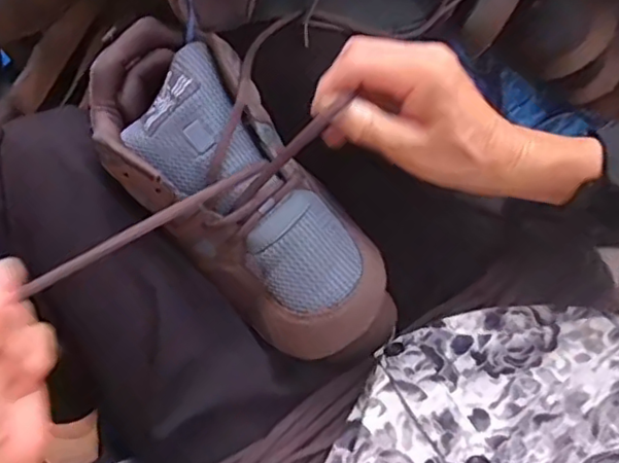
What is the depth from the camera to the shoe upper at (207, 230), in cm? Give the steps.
Opposite edges: (118, 34), (350, 357)
Actual size parallel to the image plane ~ 24.0 cm
Size in the image = sqrt((350 - 118)**2 + (357 - 34)**2) = 398 px
Focal length ~ 620 px
Distance = focal length * actual size / size in the image = 620 * 24.0 / 398 = 37.4 cm
